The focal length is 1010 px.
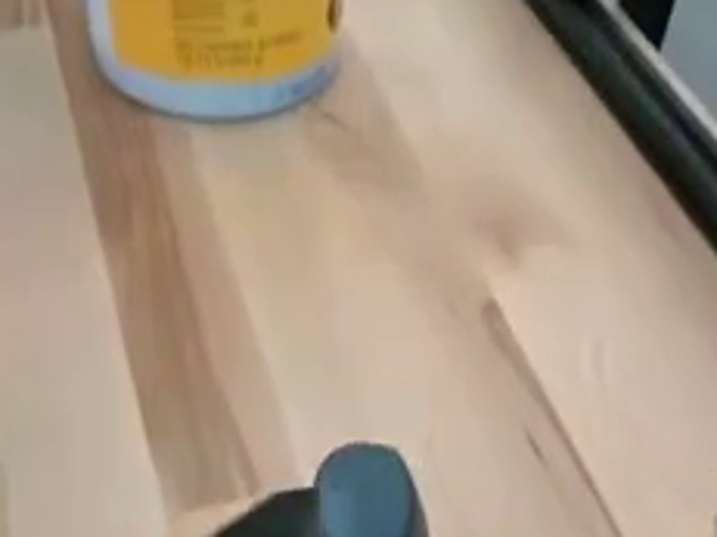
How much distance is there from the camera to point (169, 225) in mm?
390

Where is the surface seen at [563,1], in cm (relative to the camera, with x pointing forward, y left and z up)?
(48.8, -9.8, 12.6)

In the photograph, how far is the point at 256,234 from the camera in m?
0.388

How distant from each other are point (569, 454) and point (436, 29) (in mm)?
244

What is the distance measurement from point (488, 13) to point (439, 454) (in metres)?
0.263

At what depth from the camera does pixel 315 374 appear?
13.43 inches

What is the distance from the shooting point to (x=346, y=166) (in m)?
0.418

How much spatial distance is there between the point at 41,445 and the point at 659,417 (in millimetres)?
201

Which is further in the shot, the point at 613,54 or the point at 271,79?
the point at 613,54

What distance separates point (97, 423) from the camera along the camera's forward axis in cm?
32.4

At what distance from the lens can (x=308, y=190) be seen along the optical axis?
40.6cm

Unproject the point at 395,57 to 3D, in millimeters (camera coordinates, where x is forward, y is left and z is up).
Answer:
(475, -18, 96)

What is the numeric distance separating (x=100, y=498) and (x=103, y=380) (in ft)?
0.150

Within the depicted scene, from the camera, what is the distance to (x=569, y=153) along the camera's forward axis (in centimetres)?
43.1

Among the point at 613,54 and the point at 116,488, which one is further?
the point at 613,54

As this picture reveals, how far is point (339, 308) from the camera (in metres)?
0.363

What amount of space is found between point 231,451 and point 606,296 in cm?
15.1

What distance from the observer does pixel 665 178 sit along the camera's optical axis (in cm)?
42.0

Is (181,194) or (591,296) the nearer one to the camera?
(591,296)

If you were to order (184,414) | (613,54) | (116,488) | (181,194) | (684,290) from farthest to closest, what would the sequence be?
(613,54) > (181,194) > (684,290) > (184,414) > (116,488)

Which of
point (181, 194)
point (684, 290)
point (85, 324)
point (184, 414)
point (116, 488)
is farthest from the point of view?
point (181, 194)

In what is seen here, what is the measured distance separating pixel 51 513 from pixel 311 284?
12.2 cm

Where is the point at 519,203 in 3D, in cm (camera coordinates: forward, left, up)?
(40.7, -6.5, 2.6)
